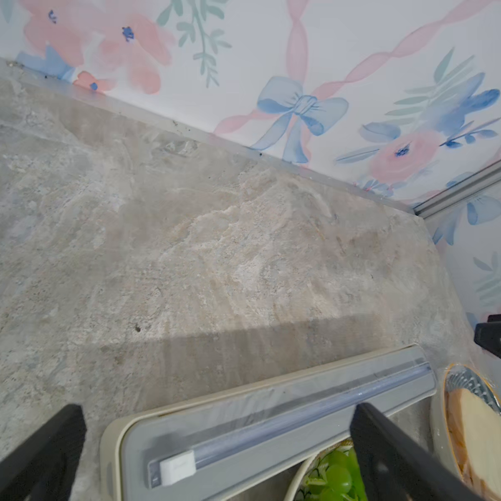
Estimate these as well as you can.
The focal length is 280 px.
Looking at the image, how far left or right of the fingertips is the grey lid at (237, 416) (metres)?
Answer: right by 0.012 m
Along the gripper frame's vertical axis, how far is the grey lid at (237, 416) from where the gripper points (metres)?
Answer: down by 0.085 m
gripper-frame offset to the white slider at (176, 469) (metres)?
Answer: left by 0.023 m, down by 0.077 m and forward by 0.024 m
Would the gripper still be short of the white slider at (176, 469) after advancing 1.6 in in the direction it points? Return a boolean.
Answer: false
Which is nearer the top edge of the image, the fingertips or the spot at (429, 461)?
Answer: the fingertips
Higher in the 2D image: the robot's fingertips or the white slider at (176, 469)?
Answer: the robot's fingertips
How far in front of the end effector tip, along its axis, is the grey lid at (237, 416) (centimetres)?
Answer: approx. 5.8 cm
